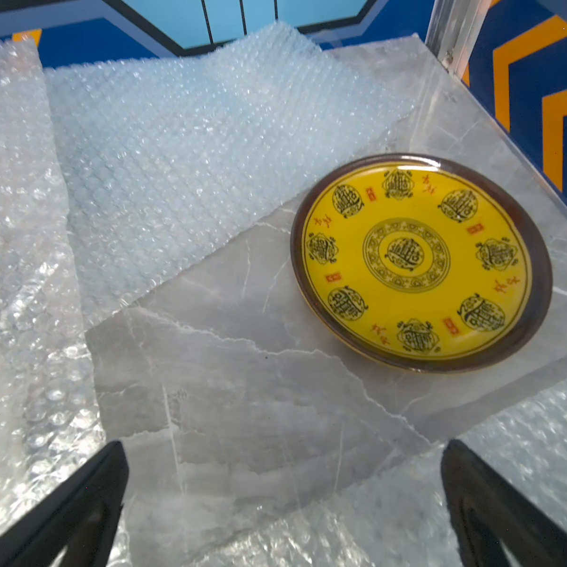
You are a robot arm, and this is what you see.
The gripper should point straight at the bubble wrap at (190, 142). How far must it move in each in-plane direction? Use cm. Positive means right and up.
-7.5, 6.5
Is the yellow dark-patterned round plate at (423, 266) located on the left relative to the gripper in this image? Yes or no?
no
Find the distance between the yellow dark-patterned round plate at (423, 266) and the camera. Use cm.
20.6
What distance along the pointing axis separates the jaws from the bubble wrap at (190, 142)? Use cm.
20.2
